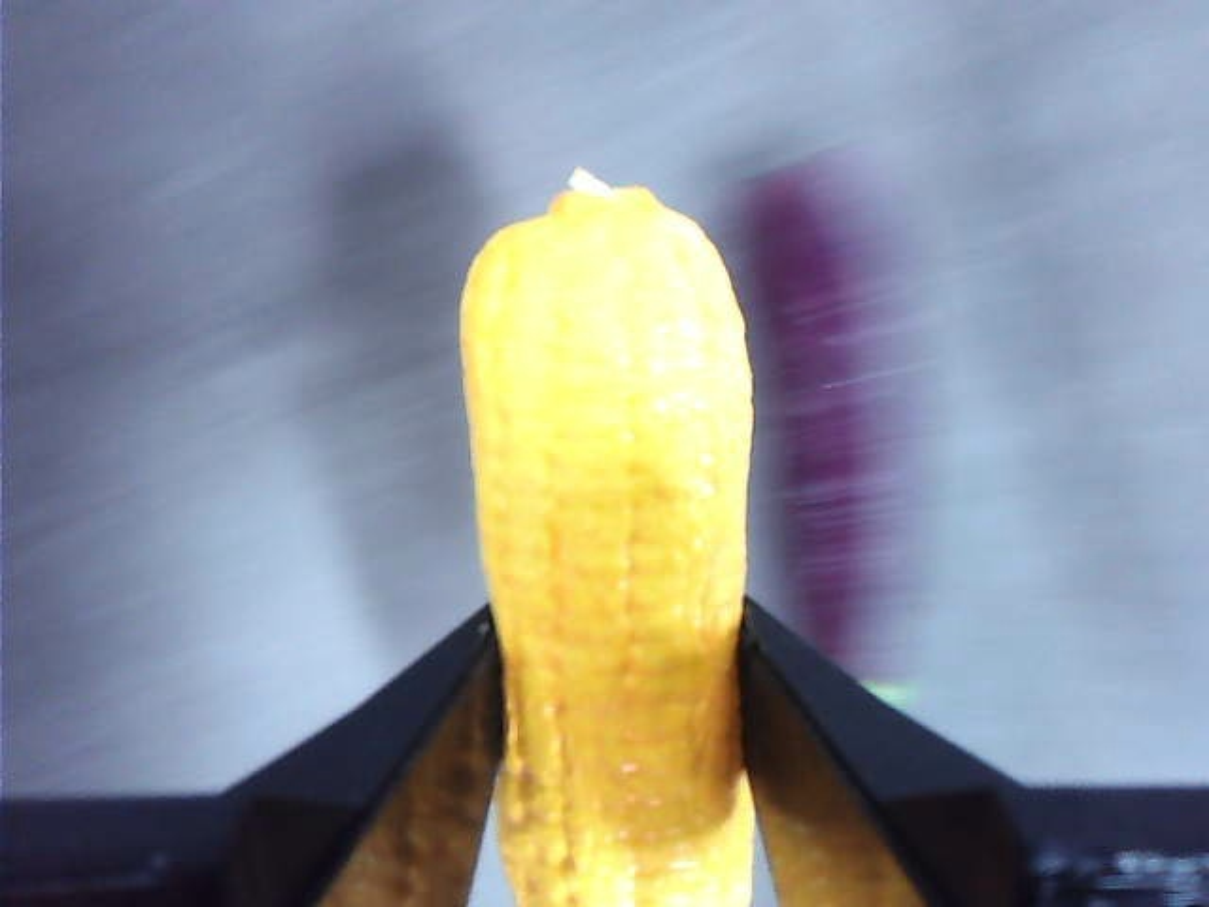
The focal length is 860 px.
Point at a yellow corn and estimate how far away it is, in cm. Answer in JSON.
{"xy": [607, 367], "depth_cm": 9.6}
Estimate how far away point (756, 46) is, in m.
0.255
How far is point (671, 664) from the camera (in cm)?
10.2
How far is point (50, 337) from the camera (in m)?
0.178
